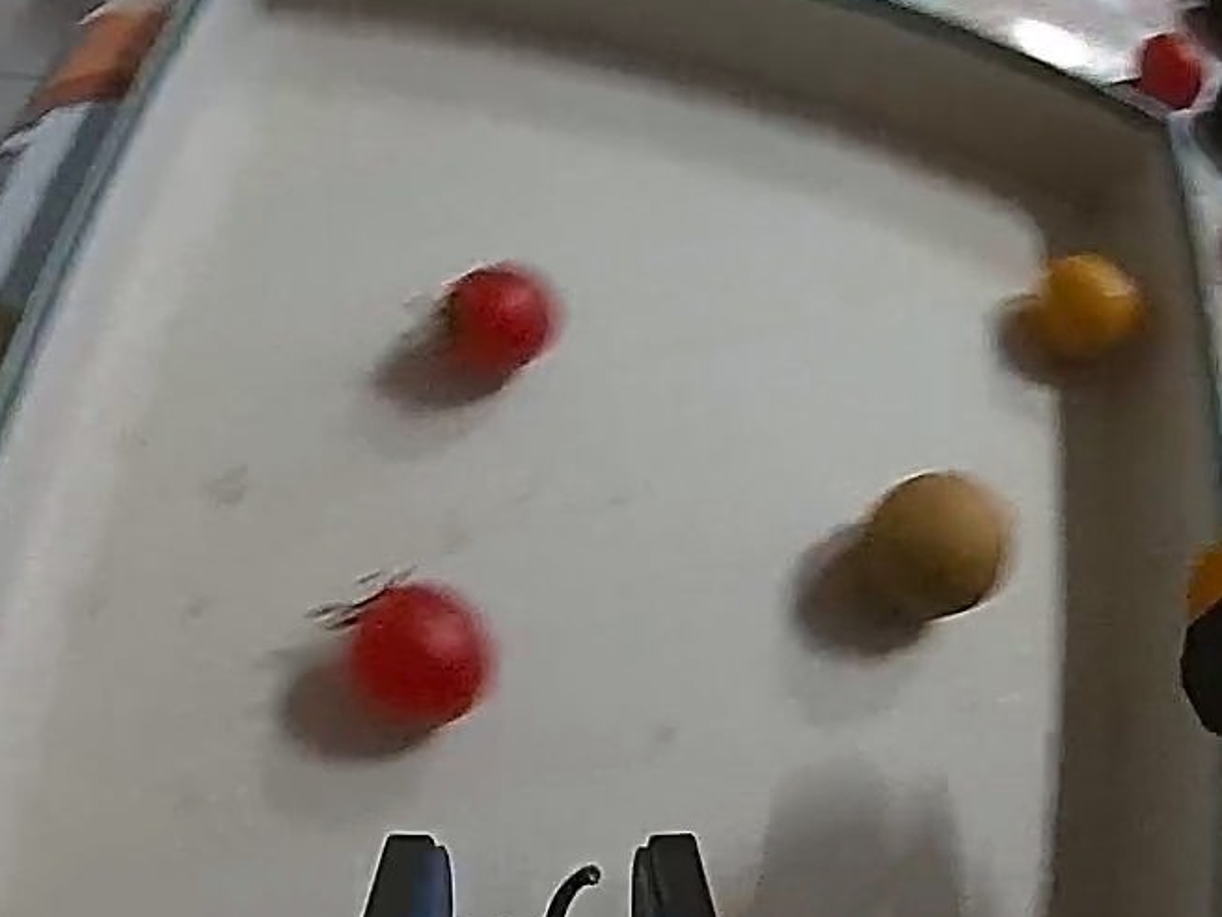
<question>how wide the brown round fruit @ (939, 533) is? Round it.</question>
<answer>3 centimeters</answer>
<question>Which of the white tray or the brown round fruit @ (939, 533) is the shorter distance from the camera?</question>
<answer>The brown round fruit</answer>
